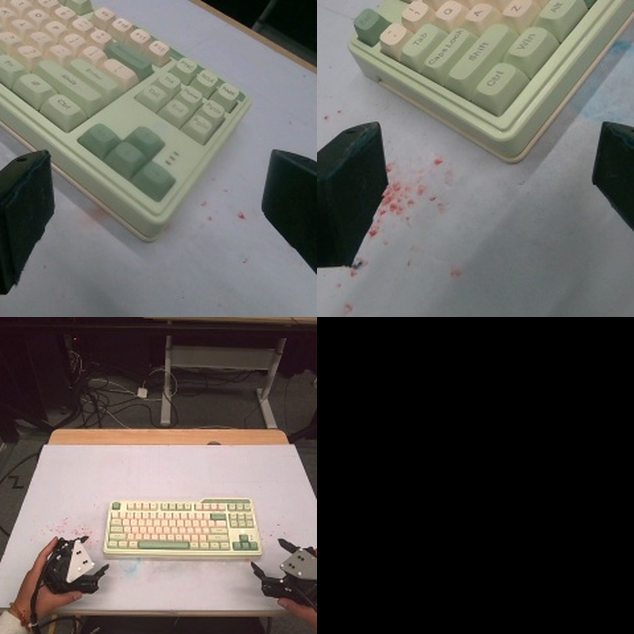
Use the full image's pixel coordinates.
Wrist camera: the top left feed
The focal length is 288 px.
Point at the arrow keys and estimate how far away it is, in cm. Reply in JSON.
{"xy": [125, 155], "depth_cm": 15.7}
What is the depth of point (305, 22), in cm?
139.4
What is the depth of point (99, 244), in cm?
15.1
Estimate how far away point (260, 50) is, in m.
0.397
